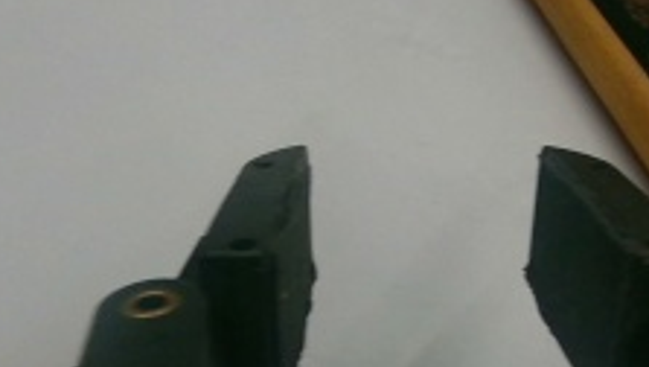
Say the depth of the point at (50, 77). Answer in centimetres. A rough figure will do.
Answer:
20 centimetres.
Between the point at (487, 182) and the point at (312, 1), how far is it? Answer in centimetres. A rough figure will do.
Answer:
10 centimetres.
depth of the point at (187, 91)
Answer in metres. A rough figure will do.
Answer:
0.20 metres.
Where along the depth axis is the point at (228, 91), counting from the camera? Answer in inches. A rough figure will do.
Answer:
8 inches.
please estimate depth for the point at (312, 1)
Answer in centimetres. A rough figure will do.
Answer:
23 centimetres.
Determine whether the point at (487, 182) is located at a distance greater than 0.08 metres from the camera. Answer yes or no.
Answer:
Yes.
